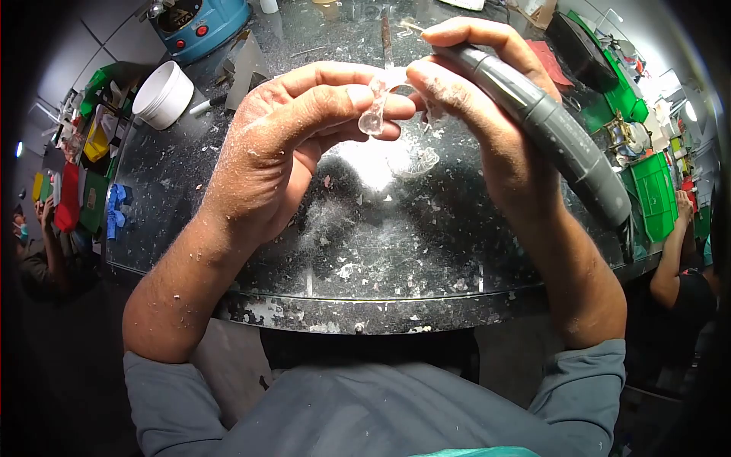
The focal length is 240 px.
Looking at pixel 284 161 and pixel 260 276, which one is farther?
pixel 260 276

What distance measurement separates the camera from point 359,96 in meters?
0.106

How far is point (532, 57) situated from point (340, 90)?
0.108 m

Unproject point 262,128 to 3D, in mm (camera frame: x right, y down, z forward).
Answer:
(-50, -43, 93)

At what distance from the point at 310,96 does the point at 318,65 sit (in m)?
0.046

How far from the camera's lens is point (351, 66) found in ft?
0.378

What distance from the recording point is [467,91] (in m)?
0.095

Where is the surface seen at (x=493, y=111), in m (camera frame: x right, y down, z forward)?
(0.061, -0.056, 0.096)

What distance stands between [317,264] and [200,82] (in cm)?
33.4

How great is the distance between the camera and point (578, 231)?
12.2 centimetres

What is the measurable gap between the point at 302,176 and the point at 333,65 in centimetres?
8.0

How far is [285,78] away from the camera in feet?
0.380

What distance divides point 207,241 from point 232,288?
0.333 ft

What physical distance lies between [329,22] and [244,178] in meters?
0.319

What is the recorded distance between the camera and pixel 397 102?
116 mm

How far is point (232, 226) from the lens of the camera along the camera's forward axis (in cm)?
11.6

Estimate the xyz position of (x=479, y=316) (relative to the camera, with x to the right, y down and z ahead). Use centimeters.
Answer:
(10.4, 9.0, 19.7)

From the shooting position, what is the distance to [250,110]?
11.0 centimetres

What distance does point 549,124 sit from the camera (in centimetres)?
7.8
